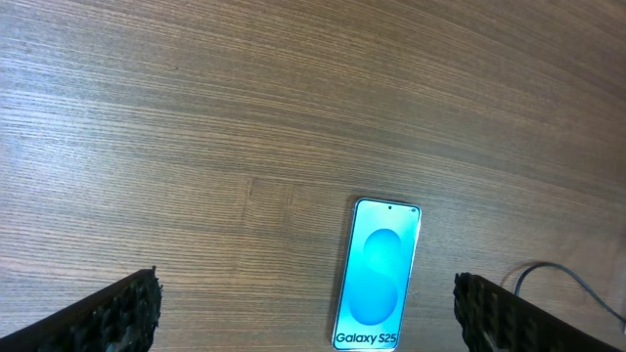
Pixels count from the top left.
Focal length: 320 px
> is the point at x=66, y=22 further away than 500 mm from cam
No
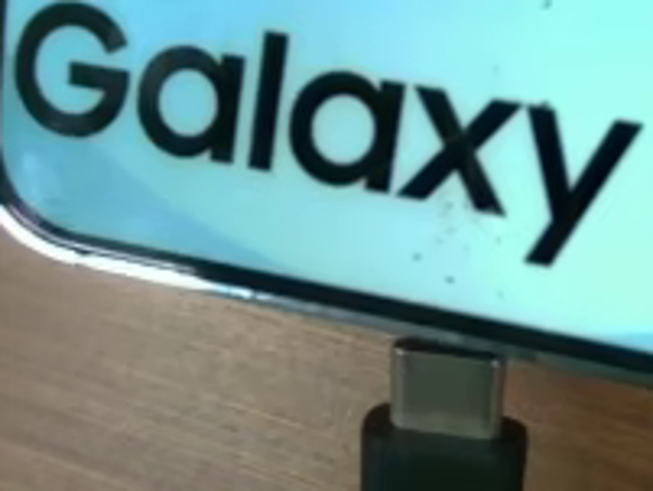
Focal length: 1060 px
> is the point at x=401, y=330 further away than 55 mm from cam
Yes
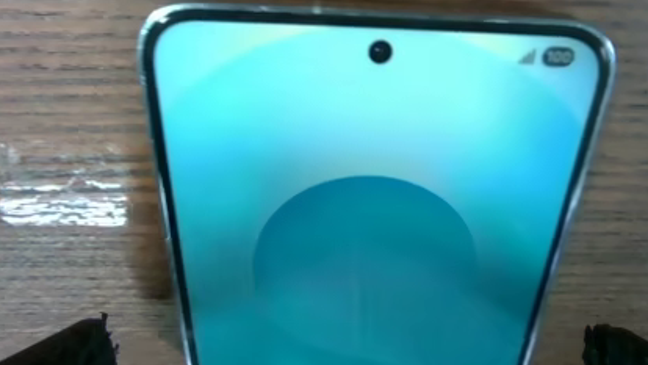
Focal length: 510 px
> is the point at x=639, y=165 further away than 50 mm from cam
Yes
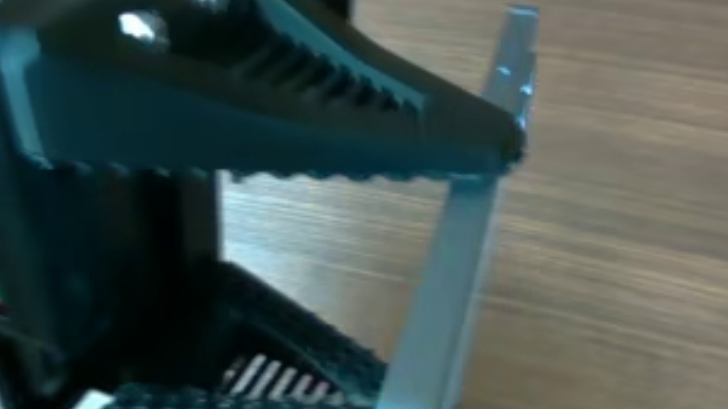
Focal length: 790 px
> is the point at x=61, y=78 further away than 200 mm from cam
No
